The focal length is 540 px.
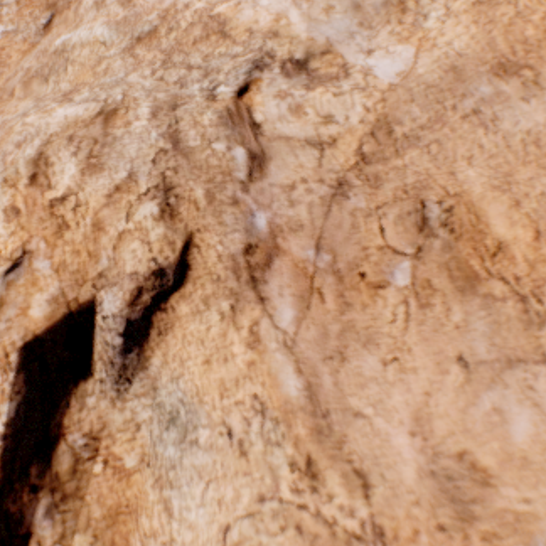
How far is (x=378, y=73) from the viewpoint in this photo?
15026mm

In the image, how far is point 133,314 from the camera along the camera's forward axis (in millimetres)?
12597

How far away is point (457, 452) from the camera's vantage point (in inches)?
428

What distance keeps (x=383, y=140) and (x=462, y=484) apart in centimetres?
810

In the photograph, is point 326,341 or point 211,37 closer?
point 326,341

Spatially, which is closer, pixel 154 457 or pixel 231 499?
pixel 231 499

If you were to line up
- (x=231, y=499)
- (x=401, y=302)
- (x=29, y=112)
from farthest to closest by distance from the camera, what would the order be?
1. (x=29, y=112)
2. (x=401, y=302)
3. (x=231, y=499)

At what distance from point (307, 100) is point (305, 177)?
8.22 ft

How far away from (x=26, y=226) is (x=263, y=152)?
21.3 ft

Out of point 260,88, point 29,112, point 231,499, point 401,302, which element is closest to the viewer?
point 231,499

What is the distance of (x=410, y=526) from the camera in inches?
390

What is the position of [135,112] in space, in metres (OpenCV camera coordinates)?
(-3.80, -4.46, 14.14)

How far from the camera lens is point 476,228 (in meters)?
13.6

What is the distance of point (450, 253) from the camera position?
1355 cm

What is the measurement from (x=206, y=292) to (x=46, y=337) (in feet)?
13.6

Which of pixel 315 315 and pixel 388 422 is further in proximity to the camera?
pixel 315 315

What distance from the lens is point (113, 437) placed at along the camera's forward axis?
505 inches

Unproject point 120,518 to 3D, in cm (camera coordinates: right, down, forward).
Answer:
(-351, 550, 1232)

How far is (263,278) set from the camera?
12511 millimetres

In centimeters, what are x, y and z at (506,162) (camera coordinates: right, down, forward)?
(545, -272, 1383)

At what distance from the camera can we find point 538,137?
45.5 ft

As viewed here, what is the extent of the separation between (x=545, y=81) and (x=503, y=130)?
1546mm

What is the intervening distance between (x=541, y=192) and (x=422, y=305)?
3833mm
